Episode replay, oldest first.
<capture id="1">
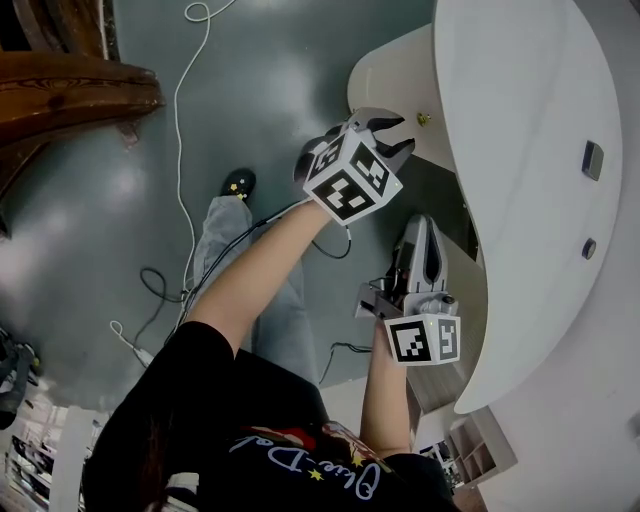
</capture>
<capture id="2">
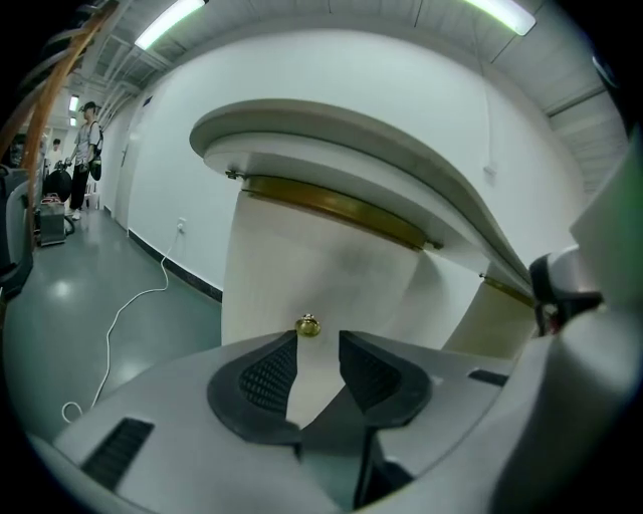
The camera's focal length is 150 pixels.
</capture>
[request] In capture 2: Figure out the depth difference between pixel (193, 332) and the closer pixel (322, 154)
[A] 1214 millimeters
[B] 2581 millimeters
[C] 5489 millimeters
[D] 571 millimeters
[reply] D
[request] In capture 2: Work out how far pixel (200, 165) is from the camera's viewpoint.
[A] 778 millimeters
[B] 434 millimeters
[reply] A
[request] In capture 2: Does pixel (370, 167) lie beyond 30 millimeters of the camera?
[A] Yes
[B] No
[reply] A
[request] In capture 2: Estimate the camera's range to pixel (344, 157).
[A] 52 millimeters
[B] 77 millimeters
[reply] B
